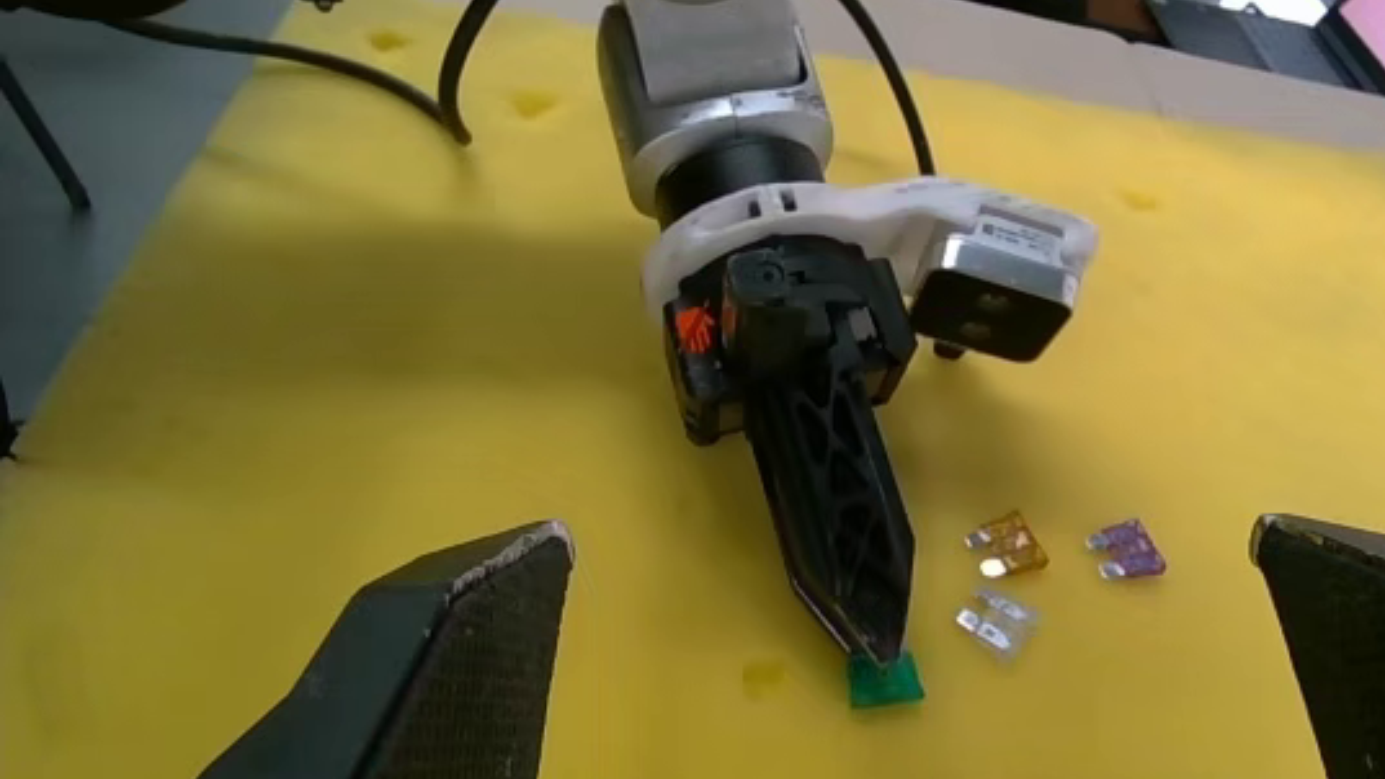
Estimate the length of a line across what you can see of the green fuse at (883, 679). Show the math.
Physical size ≈ 1.7 cm
Opposite edges: (849, 683), (916, 676)
Size in the image = √((916 - 849)² + (683 - 676)²) = 67 px
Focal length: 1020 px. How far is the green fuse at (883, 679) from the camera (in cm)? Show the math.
Depth = focal length × physical size / size in the image = 1020 × 1.7 / 67 = 25.9 cm
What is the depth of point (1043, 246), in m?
0.270
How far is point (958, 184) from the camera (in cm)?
27.2
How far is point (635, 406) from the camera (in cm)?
29.0
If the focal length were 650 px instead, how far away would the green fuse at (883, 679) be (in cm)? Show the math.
Depth = focal length × physical size / size in the image = 650 × 1.7 / 67 = 16.5 cm
